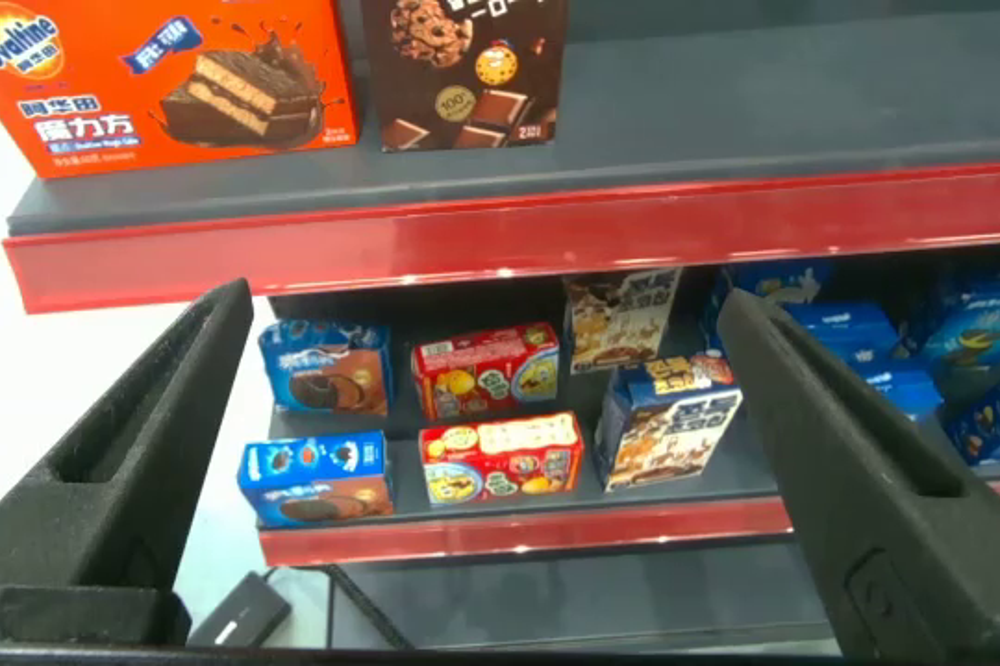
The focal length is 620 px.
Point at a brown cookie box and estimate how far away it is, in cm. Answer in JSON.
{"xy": [465, 67], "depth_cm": 26.6}
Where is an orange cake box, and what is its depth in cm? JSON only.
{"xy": [162, 84], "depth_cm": 27.4}
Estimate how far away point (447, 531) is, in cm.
59.6
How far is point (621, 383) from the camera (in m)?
0.517
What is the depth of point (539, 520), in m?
0.591
